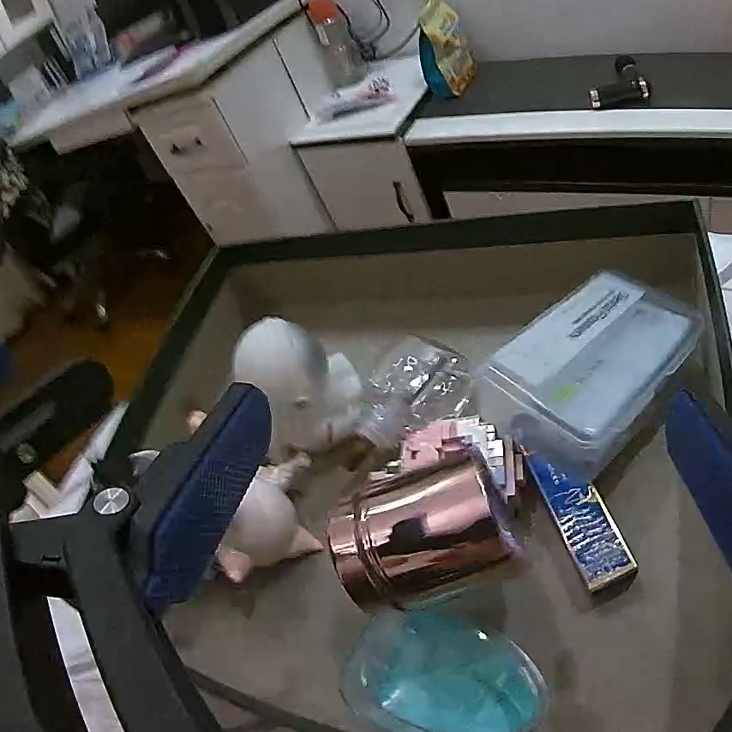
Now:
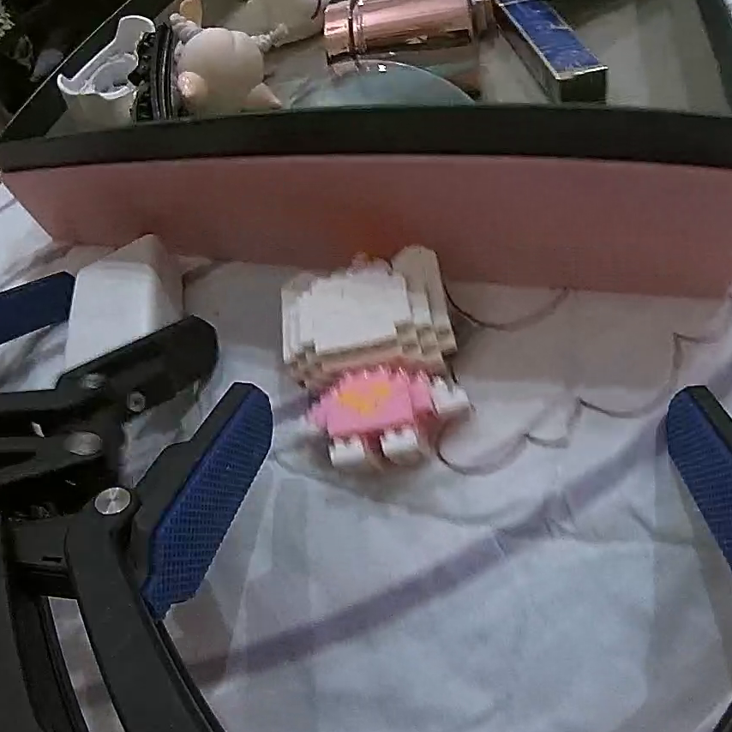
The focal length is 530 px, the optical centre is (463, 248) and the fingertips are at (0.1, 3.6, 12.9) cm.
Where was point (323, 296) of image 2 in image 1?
out of view
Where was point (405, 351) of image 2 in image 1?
out of view
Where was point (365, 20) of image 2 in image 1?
[380, 536]
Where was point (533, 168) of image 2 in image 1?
out of view
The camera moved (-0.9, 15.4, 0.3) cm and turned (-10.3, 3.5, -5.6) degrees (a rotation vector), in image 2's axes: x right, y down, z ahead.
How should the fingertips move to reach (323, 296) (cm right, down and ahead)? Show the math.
Same point in image 1: out of view, so can't triangulate
Depth by eye ≈ 12.5 cm
Right of the camera = (x - centre x) * depth / focal length = (323 - 463) * 12.5 / 530 = -3.3 cm
Down from the camera = (y - centre y) * depth / focal length = (296 - 248) * 12.5 / 530 = 1.1 cm
Offset = (right, down, depth) - fingertips = (-3.3, 1.1, 12.5) - (0.1, 3.6, 12.9) = (-3.4, -2.5, -0.4) cm
If I closed now, would that point be between the fingertips? no
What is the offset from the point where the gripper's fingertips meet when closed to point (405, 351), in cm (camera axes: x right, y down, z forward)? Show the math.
Same point in image 1: out of view, so can't triangulate
Depth by eye ≈ 11.9 cm
Right of the camera = (x - centre x) * depth / focal length = (405 - 463) * 11.9 / 530 = -1.3 cm
Down from the camera = (y - centre y) * depth / focal length = (351 - 248) * 11.9 / 530 = 2.3 cm
Offset = (right, down, depth) - fingertips = (-1.3, 2.3, 11.9) - (0.1, 3.6, 12.9) = (-1.4, -1.3, -1.0) cm
If I closed now, would that point be between the fingertips? maybe
